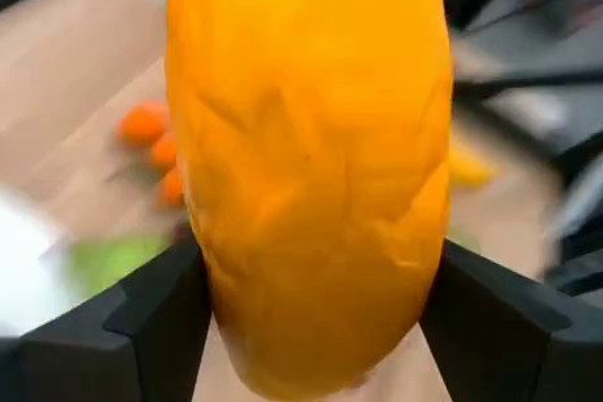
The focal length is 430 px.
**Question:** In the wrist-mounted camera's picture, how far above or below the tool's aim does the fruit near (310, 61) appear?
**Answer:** up: 49 millimetres

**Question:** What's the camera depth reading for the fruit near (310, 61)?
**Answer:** 65 millimetres

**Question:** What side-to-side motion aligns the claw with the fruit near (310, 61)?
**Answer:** left: 4 millimetres

